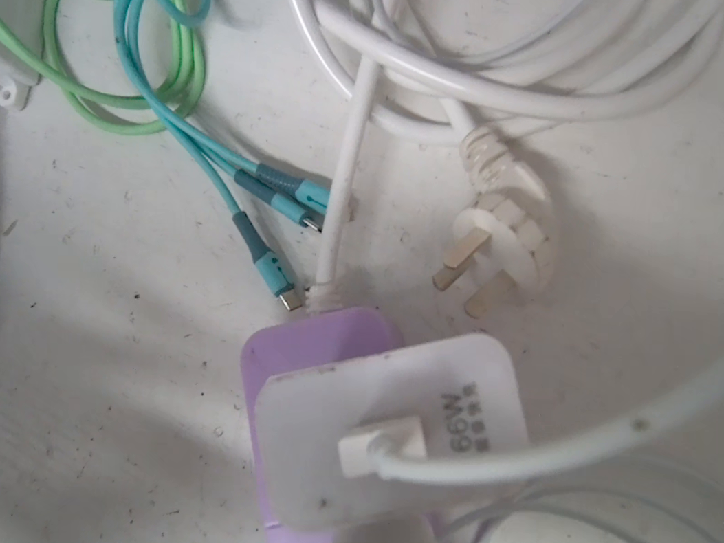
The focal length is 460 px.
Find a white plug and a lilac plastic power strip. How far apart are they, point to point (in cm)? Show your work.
White plug: pixel (505, 236), depth ~ 13.7 cm
Lilac plastic power strip: pixel (348, 333), depth ~ 14.0 cm
Offset across the image ~ 5.3 cm
Depth offset = 14.0 - 13.7 = 0.3 cm
Straight-line distance = sqrt(offset across the image**2 + depth offset**2) = sqrt(5.3**2 + 0.3**2) = 5.3 cm
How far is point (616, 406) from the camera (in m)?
0.156
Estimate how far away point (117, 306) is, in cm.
18.7
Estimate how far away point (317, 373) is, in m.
0.090
